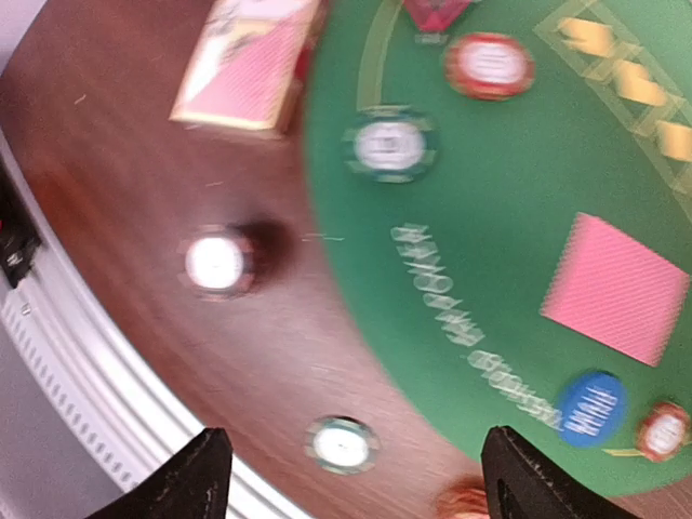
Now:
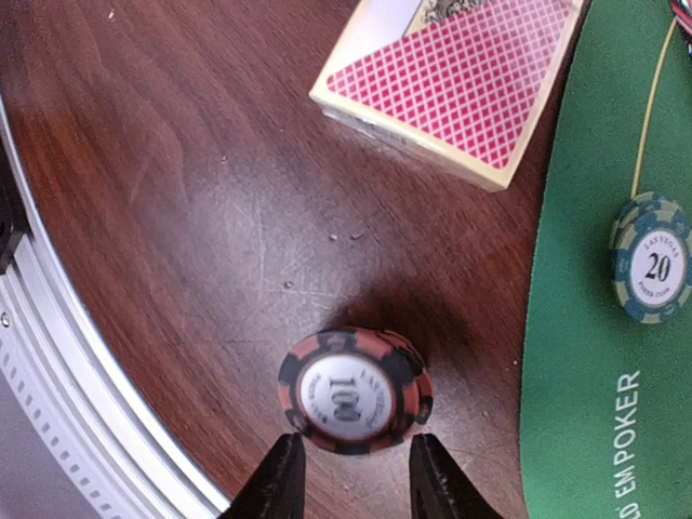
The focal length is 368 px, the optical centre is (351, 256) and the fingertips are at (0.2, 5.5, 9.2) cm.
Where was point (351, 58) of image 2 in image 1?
[194, 93]
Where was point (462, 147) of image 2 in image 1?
[249, 117]
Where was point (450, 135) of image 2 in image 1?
[243, 113]
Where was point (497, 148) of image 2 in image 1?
[266, 111]
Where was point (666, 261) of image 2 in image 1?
[397, 139]
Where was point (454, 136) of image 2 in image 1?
[245, 113]
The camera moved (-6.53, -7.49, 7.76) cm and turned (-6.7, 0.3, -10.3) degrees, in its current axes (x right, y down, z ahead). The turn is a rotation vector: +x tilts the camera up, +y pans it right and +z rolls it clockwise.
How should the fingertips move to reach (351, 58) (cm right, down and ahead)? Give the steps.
Same point in image 1: (194, 93)
Lens distortion: too large to triangulate
Estimated depth ≈ 9.8 cm
Right of the camera ≈ 0.0 cm
Down from the camera ≈ -5.9 cm
Offset = (right, down, depth) − fingertips = (0.0, -5.9, 9.8) − (0.2, 5.5, 9.2) = (-0.2, -11.4, 0.6) cm
Between the fingers? no
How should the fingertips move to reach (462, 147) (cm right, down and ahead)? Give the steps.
Same point in image 1: (249, 117)
Lens distortion: too large to triangulate
Estimated depth ≈ 9.7 cm
Right of the camera ≈ 3.1 cm
Down from the camera ≈ -3.1 cm
Offset = (right, down, depth) − fingertips = (3.1, -3.1, 9.7) − (0.2, 5.5, 9.2) = (2.9, -8.6, 0.5) cm
Between the fingers? no
